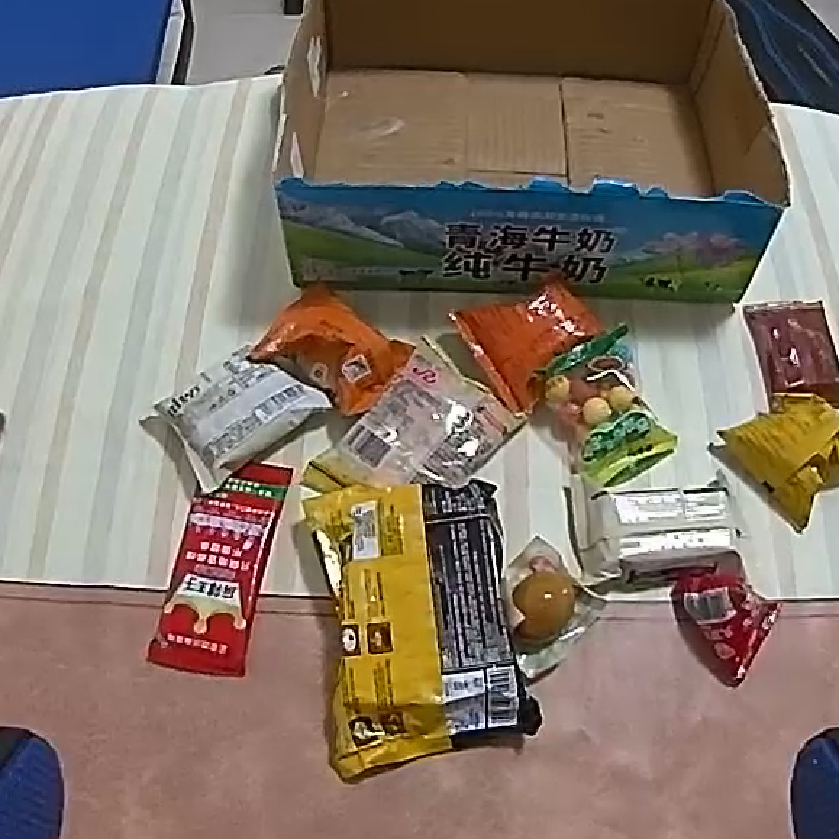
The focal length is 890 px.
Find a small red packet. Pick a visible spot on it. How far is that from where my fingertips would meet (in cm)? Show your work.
Where the fingertips would meet: pixel (420, 707), depth ≈ 13.1 cm
Small red packet: pixel (228, 525), depth ≈ 50.0 cm
Forward = object depth - fingertip depth = 50.0 - 13.1 = 36.9 cm
Right of the fingertips ≈ -11.1 cm
Down from the fingertips ≈ -0.6 cm
Straight-line distance = √(forward² + right² + down²) = √(36.9² + (-11.1)² + (-0.6)²) = 38.5 cm
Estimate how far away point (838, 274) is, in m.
0.593
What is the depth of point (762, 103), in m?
0.525
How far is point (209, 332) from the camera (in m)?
0.567
